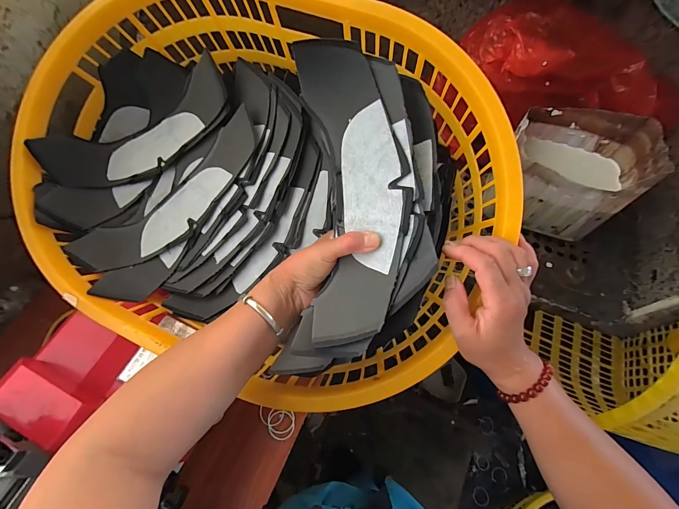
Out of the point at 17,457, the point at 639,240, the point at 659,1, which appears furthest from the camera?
the point at 639,240

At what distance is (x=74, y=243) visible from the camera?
440 mm

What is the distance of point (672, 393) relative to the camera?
0.531m

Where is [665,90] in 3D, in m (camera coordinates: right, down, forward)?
(0.671, -0.337, 0.667)

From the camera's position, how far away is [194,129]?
476 mm

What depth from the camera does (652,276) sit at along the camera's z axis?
560 millimetres

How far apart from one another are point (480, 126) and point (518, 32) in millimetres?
280

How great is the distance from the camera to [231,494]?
52.6cm

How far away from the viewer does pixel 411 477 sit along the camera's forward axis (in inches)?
44.06

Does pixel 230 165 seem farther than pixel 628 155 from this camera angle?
No

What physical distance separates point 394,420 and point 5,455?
1116mm

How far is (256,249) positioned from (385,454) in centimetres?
103.7

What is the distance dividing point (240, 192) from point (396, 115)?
0.767 ft

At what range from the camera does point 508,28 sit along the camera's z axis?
50.5cm

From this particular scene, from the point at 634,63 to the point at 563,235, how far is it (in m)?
0.292

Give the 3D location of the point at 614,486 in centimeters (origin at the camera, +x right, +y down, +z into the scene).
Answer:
(25.2, 21.2, 29.6)

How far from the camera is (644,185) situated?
0.469 m

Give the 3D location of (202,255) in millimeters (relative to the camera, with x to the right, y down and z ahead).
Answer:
(-191, 1, 450)

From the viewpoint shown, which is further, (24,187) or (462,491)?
(462,491)

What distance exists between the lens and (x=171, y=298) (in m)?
0.440

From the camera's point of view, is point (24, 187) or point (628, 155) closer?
point (24, 187)

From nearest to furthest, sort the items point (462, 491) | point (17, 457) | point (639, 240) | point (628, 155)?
point (17, 457), point (628, 155), point (639, 240), point (462, 491)

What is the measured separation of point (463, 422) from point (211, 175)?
1205 mm
